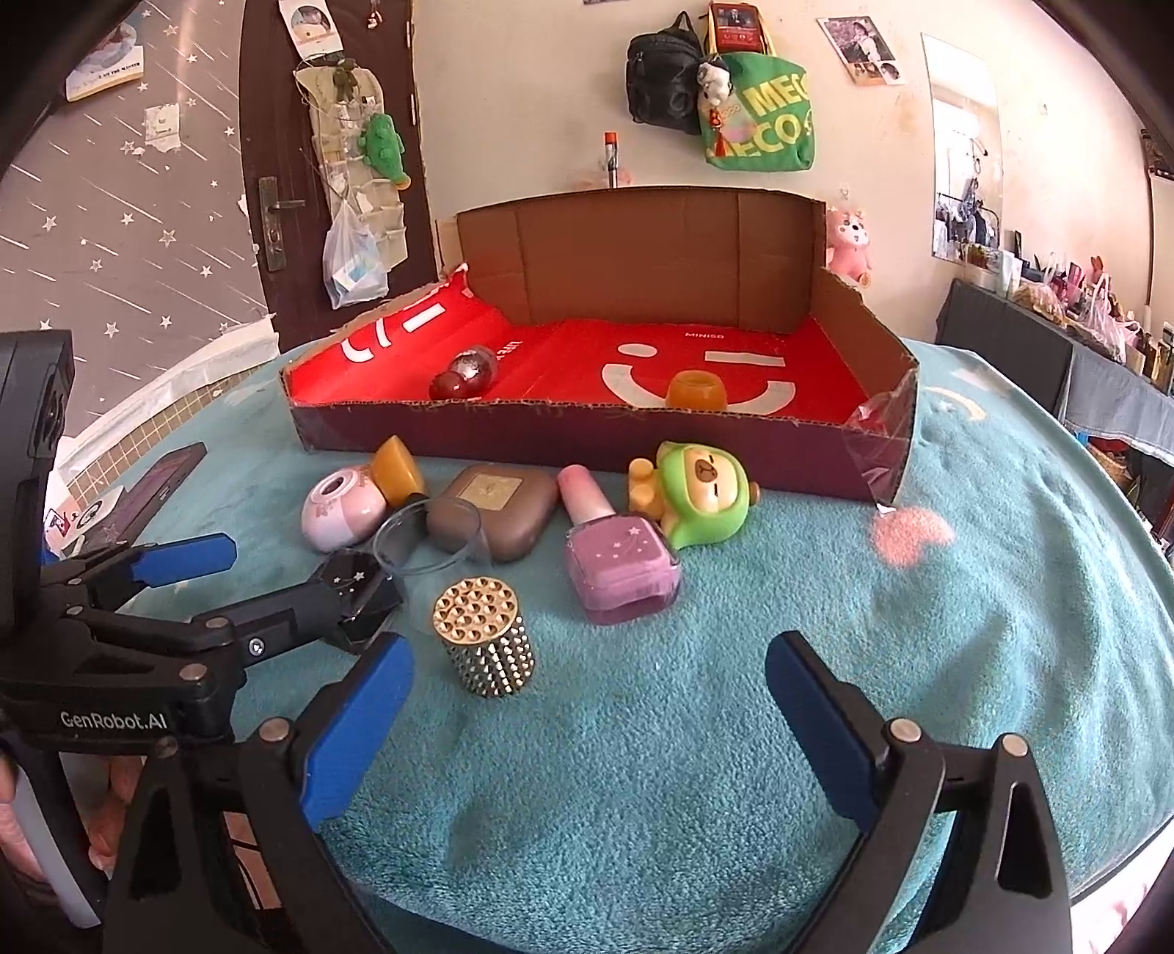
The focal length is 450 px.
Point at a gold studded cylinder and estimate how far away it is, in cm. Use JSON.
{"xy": [478, 624], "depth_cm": 11.9}
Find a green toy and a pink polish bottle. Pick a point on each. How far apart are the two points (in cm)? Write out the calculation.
Green toy: pixel (389, 164), depth ≈ 94.6 cm
Pink polish bottle: pixel (625, 574), depth ≈ 14.6 cm
Gap in the image plane ≈ 121.3 cm
Depth gap = 94.6 − 14.6 = 80.0 cm
Straight-line distance = √(gap in the image plane² + depth gap²) = √(121.3² + 80.0²) = 145.3 cm
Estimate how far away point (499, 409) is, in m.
0.199
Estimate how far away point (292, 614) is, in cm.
11.3
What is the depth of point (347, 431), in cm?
24.7
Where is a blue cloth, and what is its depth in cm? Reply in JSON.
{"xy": [642, 800], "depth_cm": 10.1}
